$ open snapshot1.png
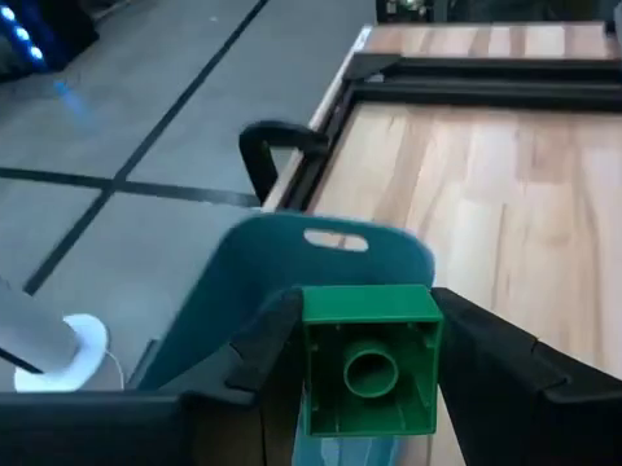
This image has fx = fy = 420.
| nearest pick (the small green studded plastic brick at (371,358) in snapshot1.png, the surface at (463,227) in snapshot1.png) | The small green studded plastic brick at (371,358) in snapshot1.png |
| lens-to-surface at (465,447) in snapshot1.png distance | 0.08 meters |
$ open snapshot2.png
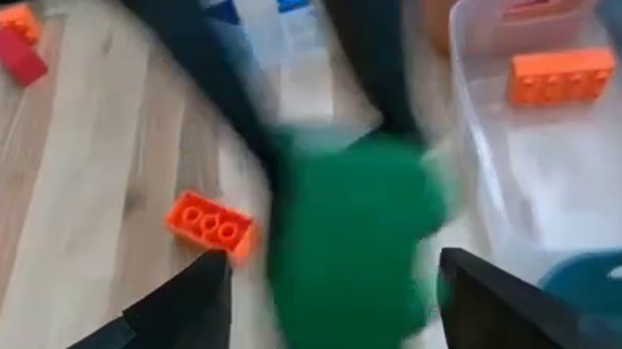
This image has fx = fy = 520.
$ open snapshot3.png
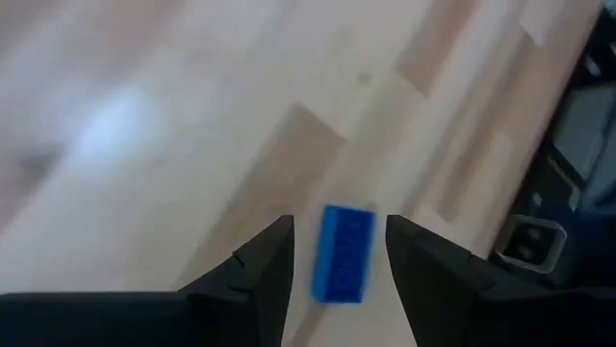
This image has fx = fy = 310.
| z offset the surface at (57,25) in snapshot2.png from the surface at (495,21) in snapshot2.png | 0.16 meters |
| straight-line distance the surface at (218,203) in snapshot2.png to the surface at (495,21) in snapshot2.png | 0.24 meters |
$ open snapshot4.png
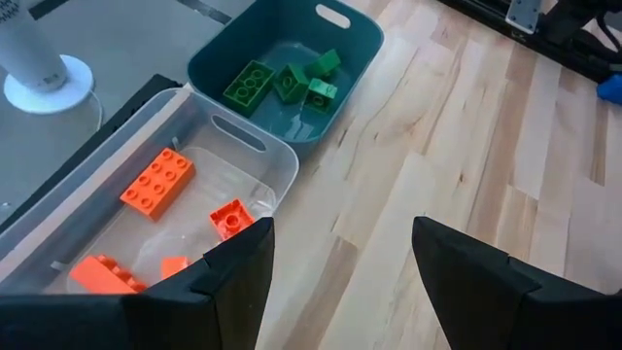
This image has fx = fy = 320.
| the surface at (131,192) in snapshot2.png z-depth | 0.42 meters |
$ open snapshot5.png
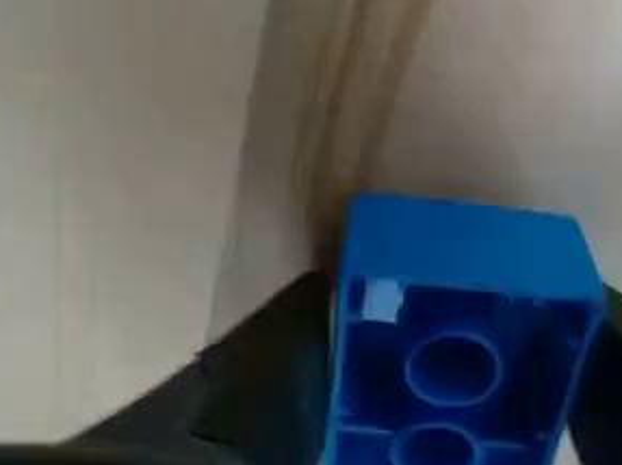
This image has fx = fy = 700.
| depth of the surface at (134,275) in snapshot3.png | 0.18 meters |
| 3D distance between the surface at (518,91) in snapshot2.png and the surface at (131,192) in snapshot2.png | 0.31 meters |
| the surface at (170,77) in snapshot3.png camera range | 0.19 meters |
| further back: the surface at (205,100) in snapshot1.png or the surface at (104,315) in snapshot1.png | The surface at (205,100) in snapshot1.png |
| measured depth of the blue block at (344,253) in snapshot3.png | 0.21 meters |
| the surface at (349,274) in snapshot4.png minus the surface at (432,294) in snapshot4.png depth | 0.22 meters |
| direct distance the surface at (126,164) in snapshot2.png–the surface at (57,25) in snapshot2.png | 0.23 meters |
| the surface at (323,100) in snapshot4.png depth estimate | 0.37 meters |
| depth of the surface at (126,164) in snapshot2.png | 0.44 meters |
